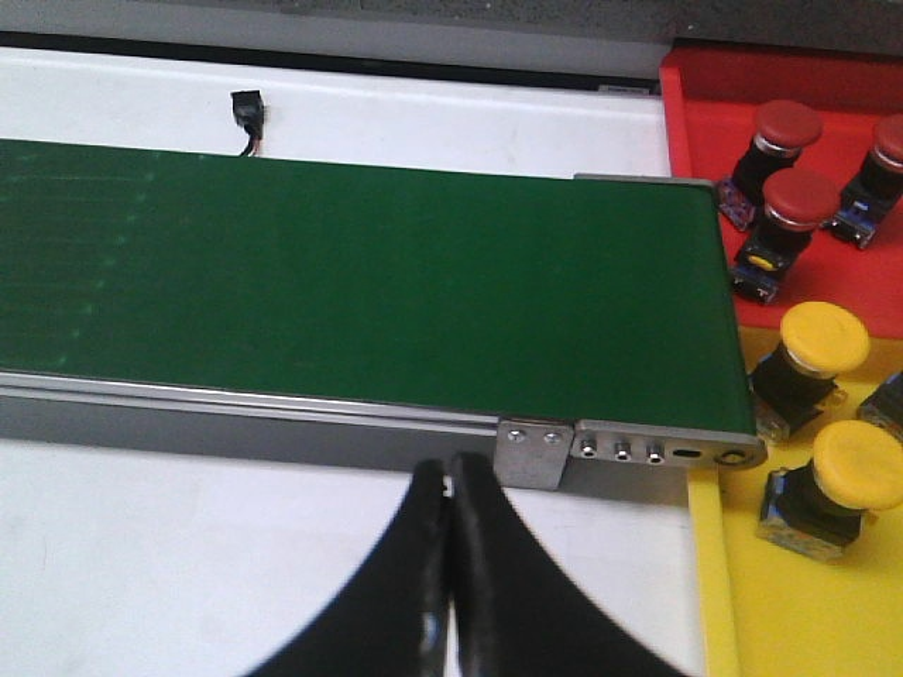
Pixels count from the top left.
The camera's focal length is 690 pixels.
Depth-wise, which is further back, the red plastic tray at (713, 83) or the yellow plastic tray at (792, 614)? the red plastic tray
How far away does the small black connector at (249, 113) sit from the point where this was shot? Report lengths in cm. Maybe 50.0 cm.
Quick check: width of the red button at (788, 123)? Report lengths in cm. Approximately 3.6 cm.
